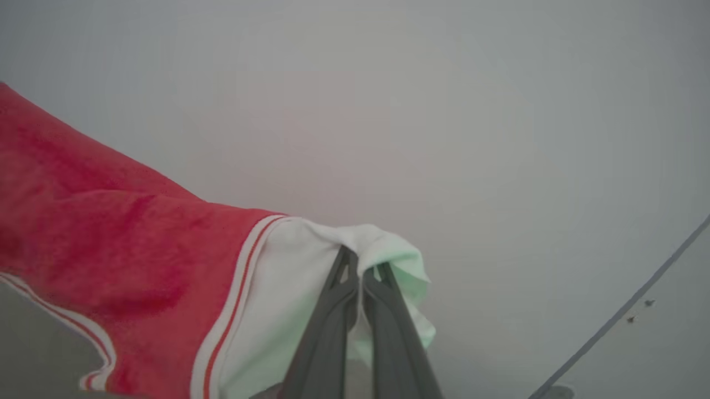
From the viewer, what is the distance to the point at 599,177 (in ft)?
1.06

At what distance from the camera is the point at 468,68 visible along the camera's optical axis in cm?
29.2

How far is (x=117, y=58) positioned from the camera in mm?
375

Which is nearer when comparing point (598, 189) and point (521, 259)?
point (598, 189)

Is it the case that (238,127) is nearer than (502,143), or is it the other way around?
(502,143)

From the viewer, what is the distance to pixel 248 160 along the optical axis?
39.6 cm

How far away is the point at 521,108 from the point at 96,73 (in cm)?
57.8

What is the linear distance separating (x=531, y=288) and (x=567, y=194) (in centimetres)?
15.0

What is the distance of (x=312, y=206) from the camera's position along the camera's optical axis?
40.4 centimetres

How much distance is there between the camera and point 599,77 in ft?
0.93

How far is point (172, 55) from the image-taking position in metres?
0.36

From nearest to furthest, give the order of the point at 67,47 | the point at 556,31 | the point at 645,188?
the point at 556,31 < the point at 645,188 < the point at 67,47

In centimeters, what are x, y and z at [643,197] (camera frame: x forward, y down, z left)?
(31.9, -0.1, -34.8)

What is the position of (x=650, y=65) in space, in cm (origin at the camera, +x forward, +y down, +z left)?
(27.0, -13.9, -30.8)

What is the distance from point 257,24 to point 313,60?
0.08 m

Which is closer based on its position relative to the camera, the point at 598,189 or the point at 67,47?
the point at 598,189

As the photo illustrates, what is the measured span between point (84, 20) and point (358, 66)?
15.61 inches

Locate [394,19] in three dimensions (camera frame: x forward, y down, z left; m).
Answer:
(0.289, -0.189, -0.043)

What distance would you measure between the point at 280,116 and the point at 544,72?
30.6 centimetres

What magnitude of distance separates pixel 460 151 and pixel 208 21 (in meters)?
0.34

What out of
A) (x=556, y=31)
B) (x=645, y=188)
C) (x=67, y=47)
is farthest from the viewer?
(x=67, y=47)

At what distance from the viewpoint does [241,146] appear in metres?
0.39

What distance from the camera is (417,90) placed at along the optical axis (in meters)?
0.31
